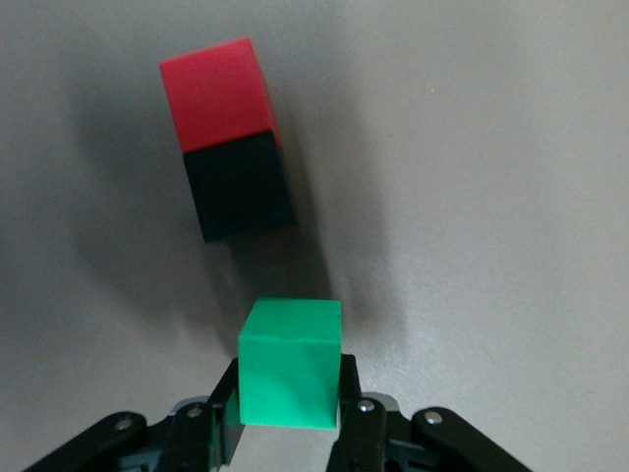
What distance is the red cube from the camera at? 0.134m
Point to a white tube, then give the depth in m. Not in view
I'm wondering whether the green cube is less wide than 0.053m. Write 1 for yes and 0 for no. 1
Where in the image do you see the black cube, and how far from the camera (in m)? <241, 186>, 0.135m
